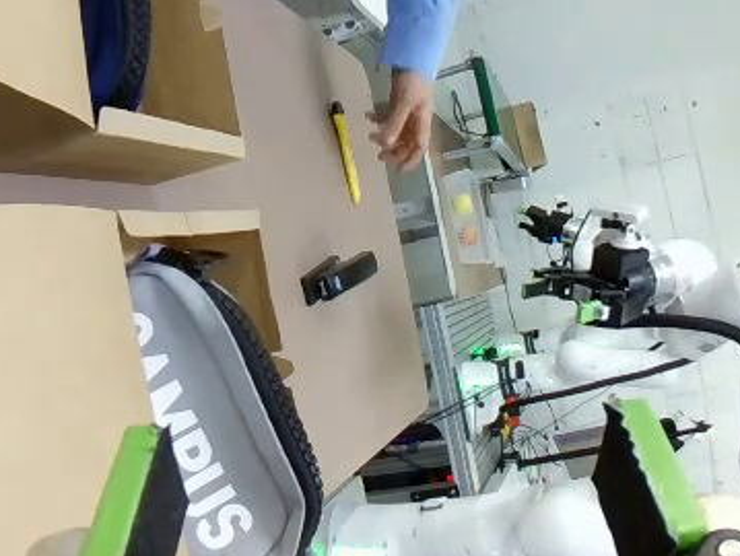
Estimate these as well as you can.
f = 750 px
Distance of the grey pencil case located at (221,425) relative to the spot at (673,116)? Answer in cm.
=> 437.9 centimeters.
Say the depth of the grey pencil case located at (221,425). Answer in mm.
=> 397 millimeters.
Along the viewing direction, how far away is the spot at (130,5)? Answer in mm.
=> 412 millimeters.
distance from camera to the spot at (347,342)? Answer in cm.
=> 92.5 centimeters.
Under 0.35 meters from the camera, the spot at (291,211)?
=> Nope.
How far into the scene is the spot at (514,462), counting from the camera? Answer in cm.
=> 269.1 centimeters.
